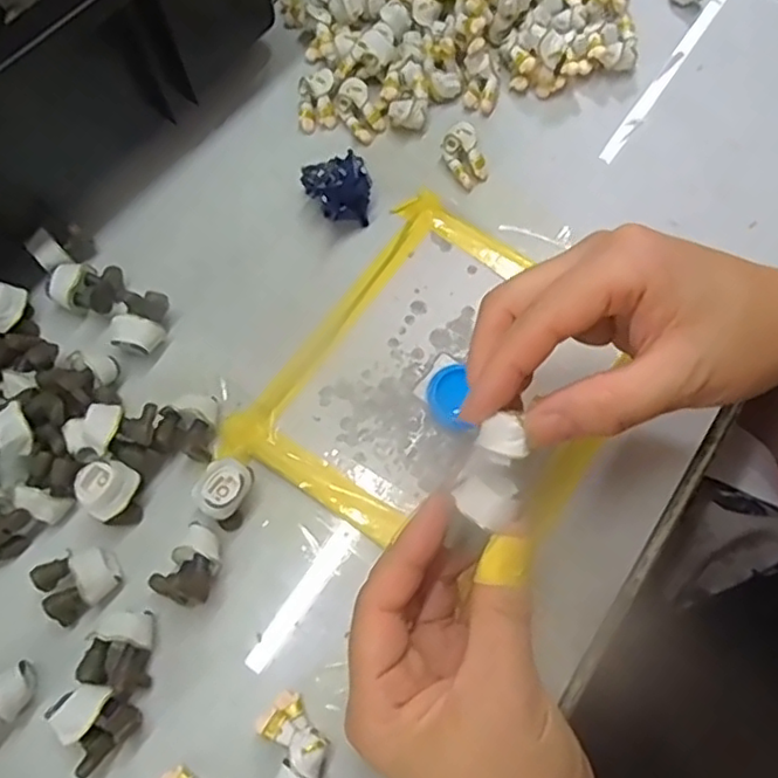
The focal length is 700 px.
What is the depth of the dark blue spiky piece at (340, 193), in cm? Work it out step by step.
Edge pixels: (349, 149), (348, 221)
Real size ≈ 3.5 cm
Apparent size = √((349 - 348)² + (221 - 149)²) = 72 px
Depth = focal length × real size / apparent size = 700 × 3.5 / 72 = 34.0 cm
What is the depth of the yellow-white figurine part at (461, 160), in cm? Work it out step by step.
Edge pixels: (452, 127), (473, 189)
Real size ≈ 3.3 cm
Apparent size = √((473 - 452)² + (189 - 127)²) = 65 px
Depth = focal length × real size / apparent size = 700 × 3.3 / 65 = 35.5 cm
